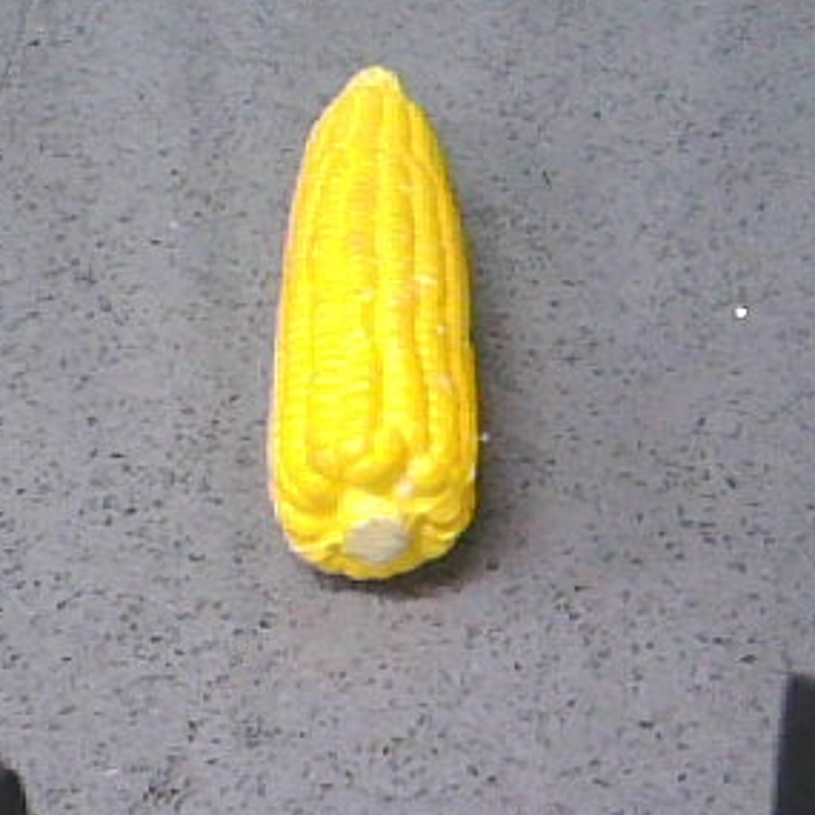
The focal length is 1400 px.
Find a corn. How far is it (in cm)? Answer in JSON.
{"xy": [376, 436], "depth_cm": 29.5}
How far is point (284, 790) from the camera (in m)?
0.292
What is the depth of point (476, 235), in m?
0.409
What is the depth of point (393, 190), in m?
0.350
